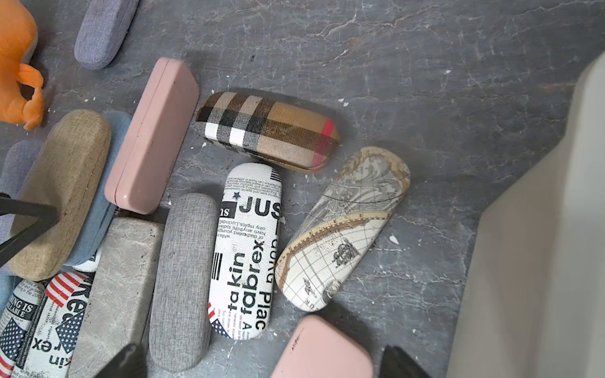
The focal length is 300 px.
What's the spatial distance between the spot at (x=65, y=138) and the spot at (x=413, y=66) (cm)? About 36.4 centimeters apart.
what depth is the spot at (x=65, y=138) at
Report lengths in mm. 267 millimeters from the camera.
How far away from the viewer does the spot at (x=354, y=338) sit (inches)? Looks like 11.0 inches.
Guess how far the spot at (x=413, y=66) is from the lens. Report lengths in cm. Estimated at 34.0 centimeters.
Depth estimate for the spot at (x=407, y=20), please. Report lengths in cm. I'd say 35.6 centimeters.
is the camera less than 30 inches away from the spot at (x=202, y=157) yep
